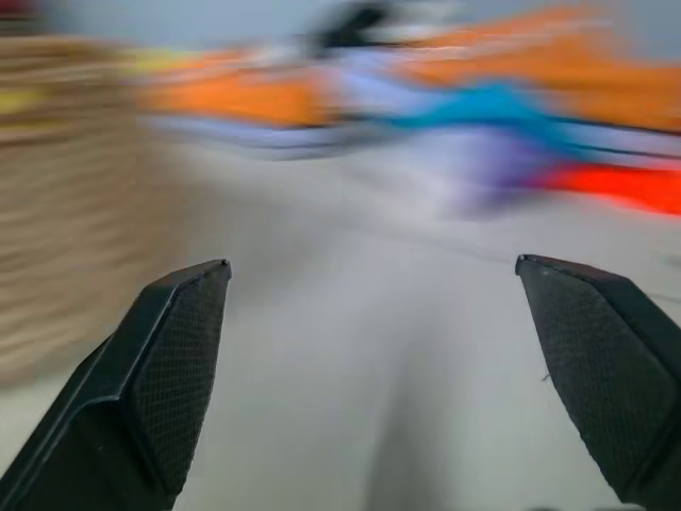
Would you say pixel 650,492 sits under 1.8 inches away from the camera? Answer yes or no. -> No.
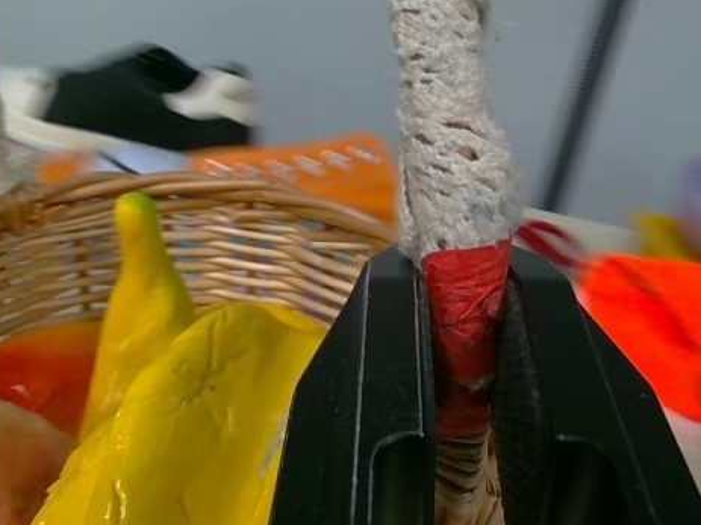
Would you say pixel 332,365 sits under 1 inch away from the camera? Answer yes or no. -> No.
